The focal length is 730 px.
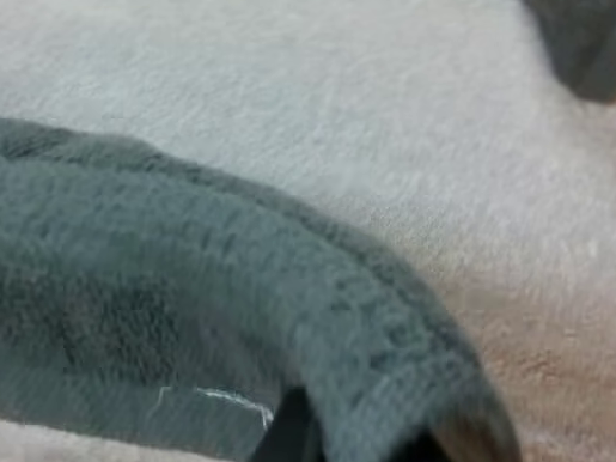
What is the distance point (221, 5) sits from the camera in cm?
45.9

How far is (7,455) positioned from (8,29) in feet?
0.891

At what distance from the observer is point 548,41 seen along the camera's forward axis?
398 mm

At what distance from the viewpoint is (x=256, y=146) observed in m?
0.424

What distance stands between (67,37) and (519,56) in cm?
27.9

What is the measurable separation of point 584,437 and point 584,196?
121mm

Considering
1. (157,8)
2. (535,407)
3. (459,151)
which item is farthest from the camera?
(157,8)

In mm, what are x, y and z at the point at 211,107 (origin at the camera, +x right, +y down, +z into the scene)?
(-58, -74, 438)

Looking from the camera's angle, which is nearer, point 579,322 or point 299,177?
point 579,322

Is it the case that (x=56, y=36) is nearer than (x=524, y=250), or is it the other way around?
(x=524, y=250)

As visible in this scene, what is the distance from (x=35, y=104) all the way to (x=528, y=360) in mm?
331

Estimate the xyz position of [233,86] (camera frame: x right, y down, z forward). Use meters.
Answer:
(-0.044, -0.086, 0.439)

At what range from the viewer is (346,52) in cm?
43.1

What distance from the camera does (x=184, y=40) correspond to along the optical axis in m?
0.456

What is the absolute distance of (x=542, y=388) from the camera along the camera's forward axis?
35.3 cm

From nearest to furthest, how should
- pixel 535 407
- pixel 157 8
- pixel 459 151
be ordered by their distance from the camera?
pixel 535 407 < pixel 459 151 < pixel 157 8

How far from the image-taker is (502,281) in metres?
0.373

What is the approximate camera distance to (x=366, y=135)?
16.24 inches

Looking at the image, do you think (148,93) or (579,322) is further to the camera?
(148,93)

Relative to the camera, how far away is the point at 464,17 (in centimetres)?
42.3

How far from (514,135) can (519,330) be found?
0.106 m

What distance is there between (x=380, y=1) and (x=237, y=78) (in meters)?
0.095

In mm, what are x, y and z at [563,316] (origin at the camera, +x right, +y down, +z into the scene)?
(127, 42, 362)
